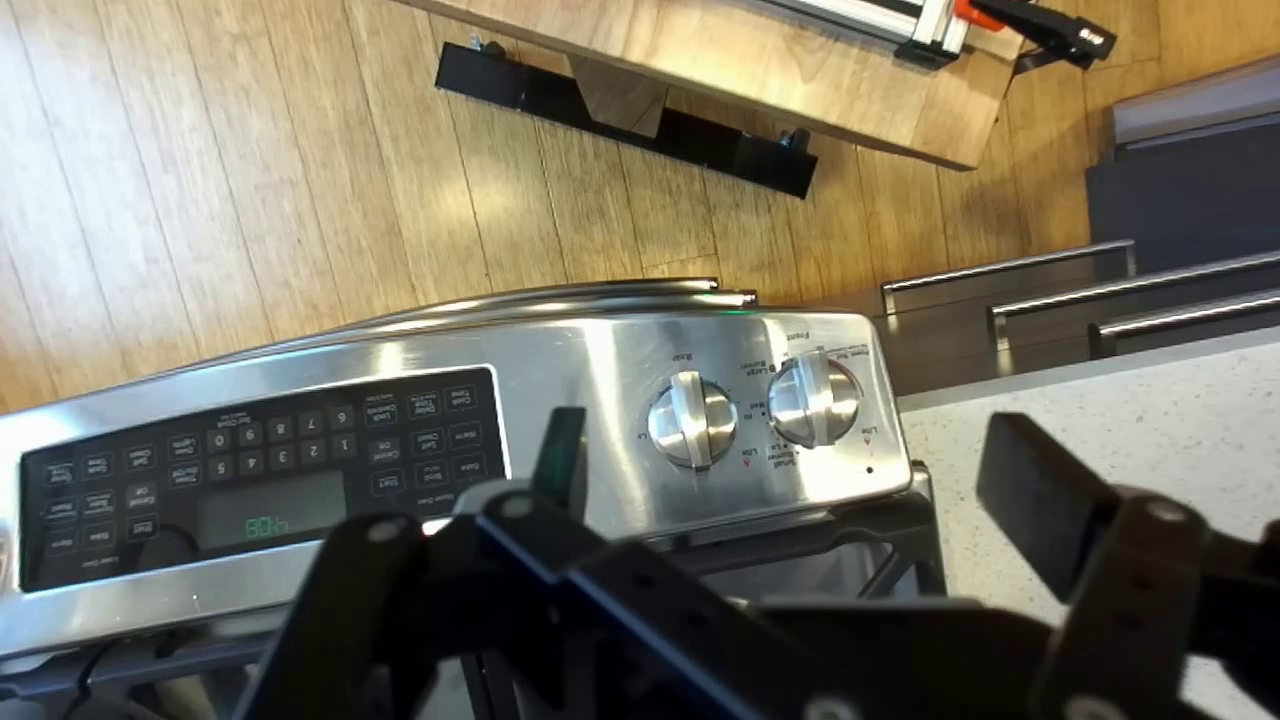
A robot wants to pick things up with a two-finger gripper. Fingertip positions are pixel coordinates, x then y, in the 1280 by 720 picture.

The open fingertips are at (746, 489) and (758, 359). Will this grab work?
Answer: No

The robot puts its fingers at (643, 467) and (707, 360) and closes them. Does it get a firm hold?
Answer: Yes

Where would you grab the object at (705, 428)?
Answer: [[663, 478], [710, 362]]

